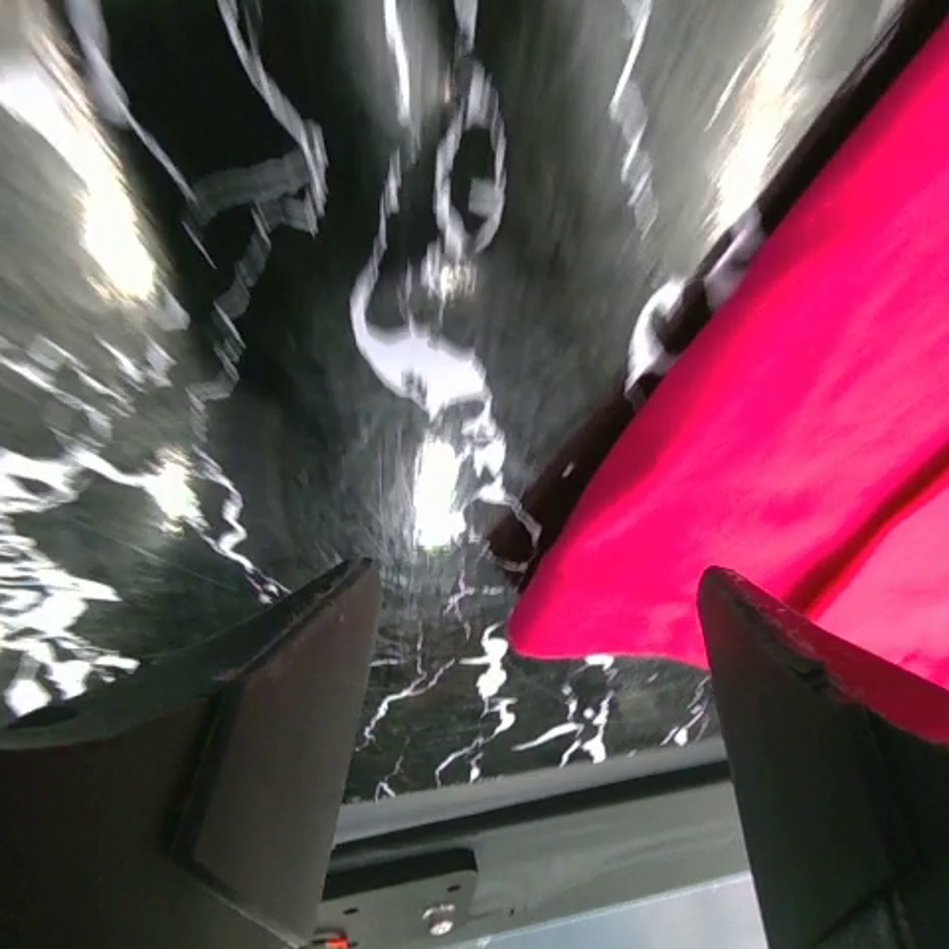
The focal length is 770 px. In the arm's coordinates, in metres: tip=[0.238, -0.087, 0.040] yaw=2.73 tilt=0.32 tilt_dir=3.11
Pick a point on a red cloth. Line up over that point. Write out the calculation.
Red cloth: pixel (922, 420)
Where the gripper would land: (499, 476)
Offset right in the picture ≈ 0.104 m
Offset up in the picture ≈ 0.000 m
Picture right, in the arm's axes = (cos(yaw), sin(yaw)) = (cos(2.73), sin(2.73)) = (-0.916, 0.400)
Picture up, in the arm's axes = (-sin(yaw), cos(yaw)) = (-0.400, -0.916)
Move = offset right × picture right + offset up × picture up = 0.104 × (-0.916, 0.400) + 0.000 × (-0.400, -0.916) = (-0.095, 0.042) m
New position = tip + move = (0.238, -0.087) + (-0.095, 0.042) = (0.143, -0.045) m
Length of the move = √((-0.095)² + 0.042²) = 0.104 m
Lined up before moving (within 0.02 m)? 0.104 ≥ 0.02, so no
